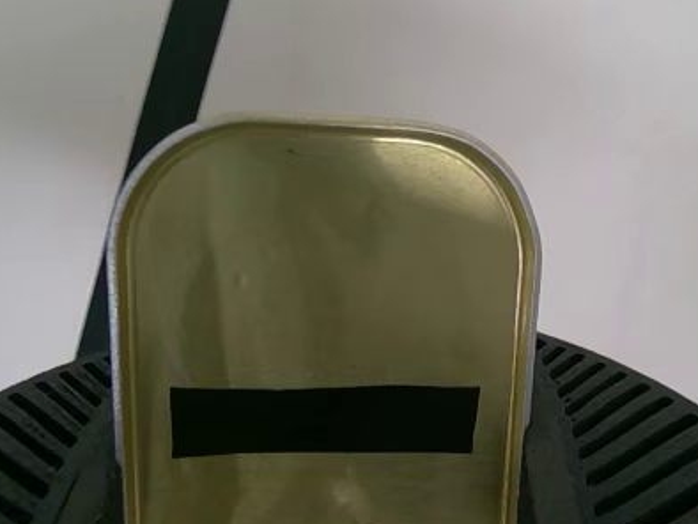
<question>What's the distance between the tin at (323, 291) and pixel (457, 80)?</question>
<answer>18.8 cm</answer>
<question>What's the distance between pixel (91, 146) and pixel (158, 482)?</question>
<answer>17.4 cm</answer>
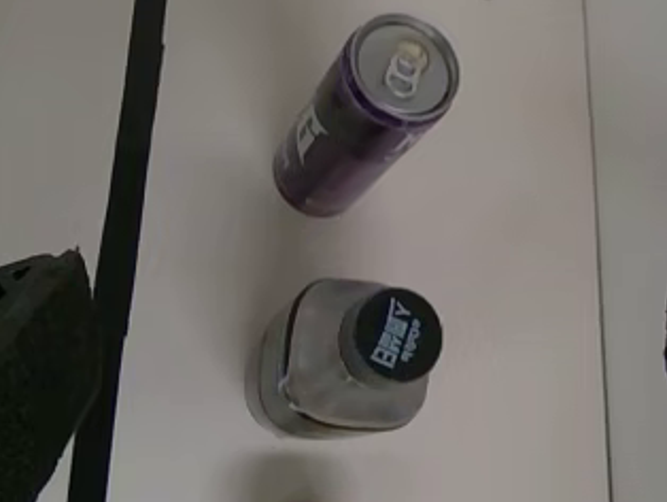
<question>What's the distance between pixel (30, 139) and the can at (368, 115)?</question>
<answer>20.6 cm</answer>
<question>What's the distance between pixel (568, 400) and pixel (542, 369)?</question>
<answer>2.7 cm</answer>
